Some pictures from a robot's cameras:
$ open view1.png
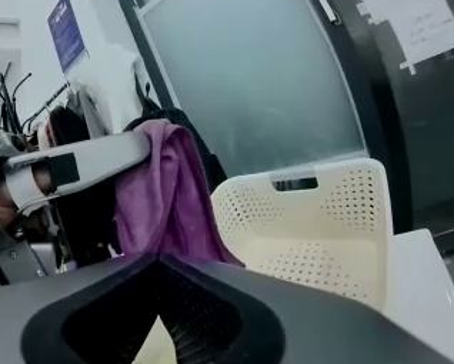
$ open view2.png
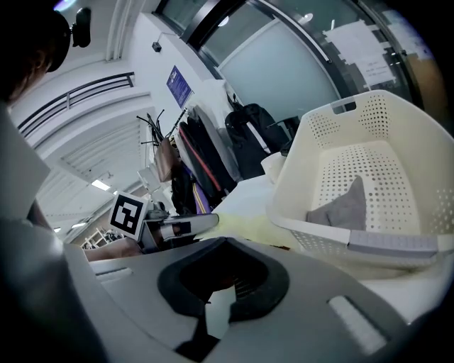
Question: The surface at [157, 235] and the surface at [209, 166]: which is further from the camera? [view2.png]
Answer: the surface at [209, 166]

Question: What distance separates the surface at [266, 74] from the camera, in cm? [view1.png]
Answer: about 102 cm

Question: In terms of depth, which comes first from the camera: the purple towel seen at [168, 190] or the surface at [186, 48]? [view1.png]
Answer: the purple towel seen at [168, 190]

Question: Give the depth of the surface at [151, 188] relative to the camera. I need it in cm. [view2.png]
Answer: about 168 cm

